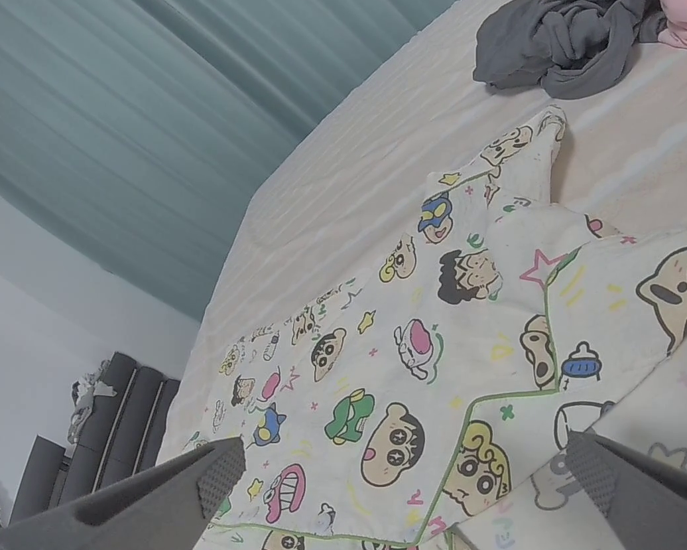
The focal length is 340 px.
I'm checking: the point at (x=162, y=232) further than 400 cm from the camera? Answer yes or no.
No.
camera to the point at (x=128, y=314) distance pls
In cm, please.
211.3 cm.
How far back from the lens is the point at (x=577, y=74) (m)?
0.227 m.
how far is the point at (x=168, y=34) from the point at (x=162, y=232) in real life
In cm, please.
109.0 cm.
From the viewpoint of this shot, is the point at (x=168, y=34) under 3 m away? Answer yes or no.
Yes.
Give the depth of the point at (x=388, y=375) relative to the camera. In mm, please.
249 mm.
